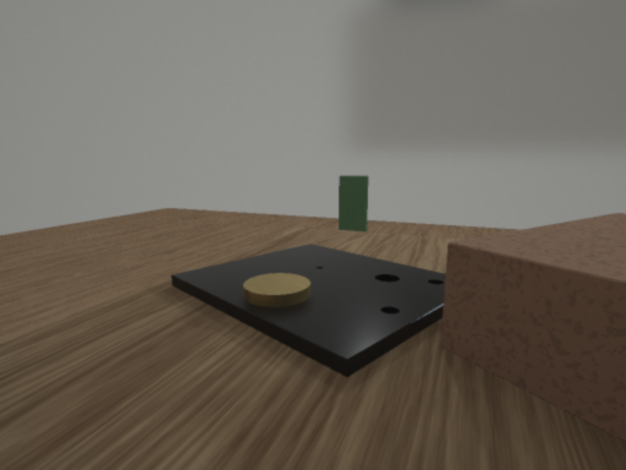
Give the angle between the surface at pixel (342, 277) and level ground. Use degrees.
0
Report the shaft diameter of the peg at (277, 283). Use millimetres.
51
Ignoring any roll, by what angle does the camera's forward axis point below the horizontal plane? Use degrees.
12
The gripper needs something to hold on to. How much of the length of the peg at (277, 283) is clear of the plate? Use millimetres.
9
